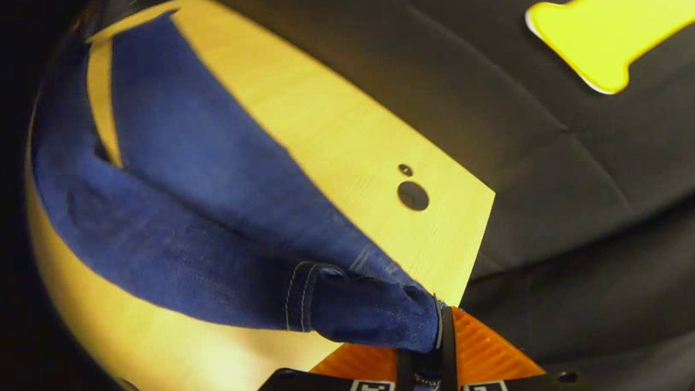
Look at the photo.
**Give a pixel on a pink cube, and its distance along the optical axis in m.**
No pink cube in view, so I can't say.

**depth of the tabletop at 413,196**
The tabletop at 413,196 lies at roughly 0.415 metres from the camera.

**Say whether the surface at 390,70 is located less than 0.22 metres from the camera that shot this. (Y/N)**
N

